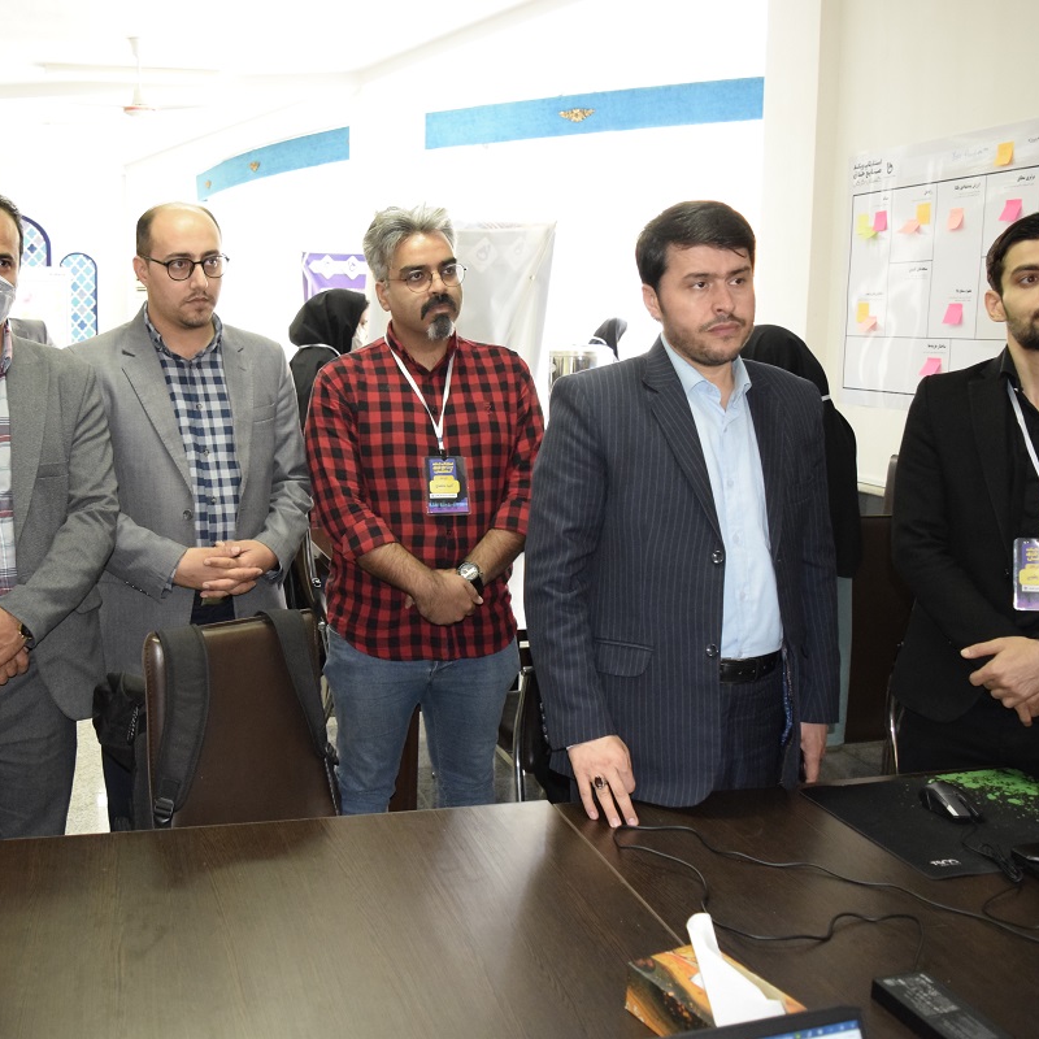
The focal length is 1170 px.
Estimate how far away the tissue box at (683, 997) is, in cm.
124.6
